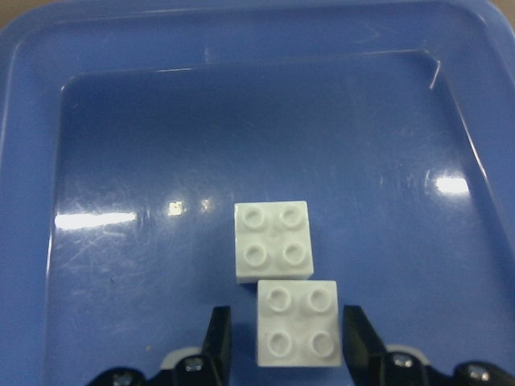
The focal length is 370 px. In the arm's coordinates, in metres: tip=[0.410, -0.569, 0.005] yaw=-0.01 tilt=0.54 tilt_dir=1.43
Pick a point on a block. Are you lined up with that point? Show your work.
Block: at (298, 310)
Where the gripper would land: (286, 327)
Error right in the picture ≈ 0.003 m
Error up in the picture ≈ 0.004 m
Picture right, in the arm's axes = (cos(yaw), sin(yaw)) = (cos(-0.01), sin(-0.01)) = (1.000, -0.010)
Picture up, in the arm's axes = (-sin(yaw), cos(yaw)) = (0.010, 1.000)
Move = error right × picture right + error up × picture up = 0.003 × (1.000, -0.010) + 0.004 × (0.010, 1.000) = (0.003, 0.004) m
New position = tip + move = (0.410, -0.569) + (0.003, 0.004) = (0.413, -0.565) m
Length of the move = √(0.003² + 0.004²) = 0.005 m
Lined up (within 0.02 m)? 0.005 < 0.02, so yes
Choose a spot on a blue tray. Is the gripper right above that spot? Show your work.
Blue tray: at (367, 110)
Where the gripper would land: (286, 327)
Error right in the picture ≈ 0.050 m
Error up in the picture ≈ 0.112 m
Picture right, in the arm's axes = (cos(yaw), sin(yaw)) = (cos(-0.01), sin(-0.01)) = (1.000, -0.010)
Picture up, in the arm's axes = (-sin(yaw), cos(yaw)) = (0.010, 1.000)
Move = error right × picture right + error up × picture up = 0.050 × (1.000, -0.010) + 0.112 × (0.010, 1.000) = (0.051, 0.112) m
New position = tip + move = (0.410, -0.569) + (0.051, 0.112) = (0.461, -0.457) m
Length of the move = √(0.051² + 0.112²) = 0.123 m
Lined up (within 0.02 m)? 0.123 ≥ 0.02, so no
